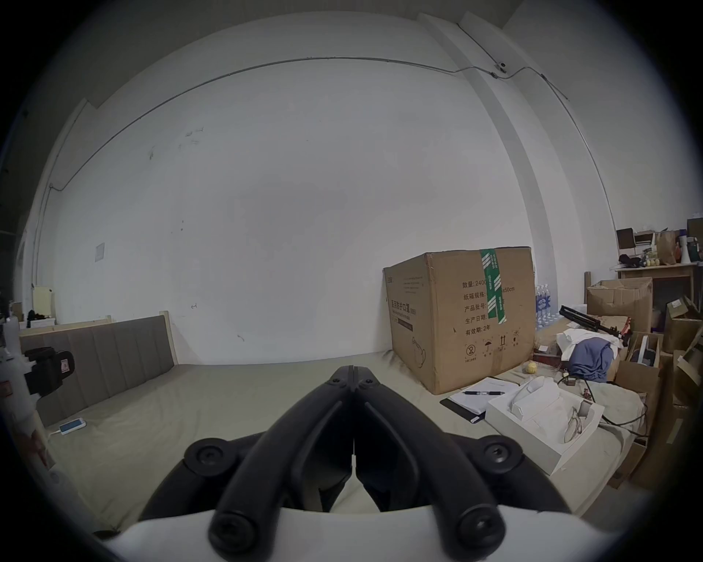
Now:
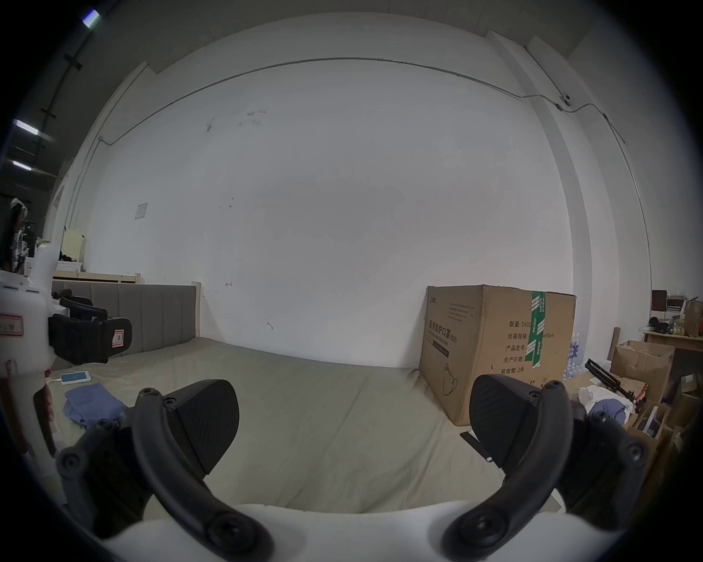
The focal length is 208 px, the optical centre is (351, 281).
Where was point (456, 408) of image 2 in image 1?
[431, 378]
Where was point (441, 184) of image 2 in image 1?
[379, 168]
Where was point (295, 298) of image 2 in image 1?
[258, 306]
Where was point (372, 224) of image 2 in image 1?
[318, 219]
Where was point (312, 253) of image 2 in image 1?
[266, 259]
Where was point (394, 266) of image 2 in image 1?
[347, 255]
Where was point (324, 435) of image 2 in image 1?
hidden
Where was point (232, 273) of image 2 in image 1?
[195, 294]
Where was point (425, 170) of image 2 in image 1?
[362, 158]
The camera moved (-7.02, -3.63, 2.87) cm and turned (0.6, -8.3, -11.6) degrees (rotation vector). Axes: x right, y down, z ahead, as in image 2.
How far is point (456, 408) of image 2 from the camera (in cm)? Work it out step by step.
Same point in image 1: (431, 378)
Lens distortion: too large to triangulate
Depth by eye: about 58.7 cm
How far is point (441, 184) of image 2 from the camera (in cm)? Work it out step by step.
Same point in image 1: (379, 168)
Lens distortion: too large to triangulate
Depth by eye: about 120.5 cm
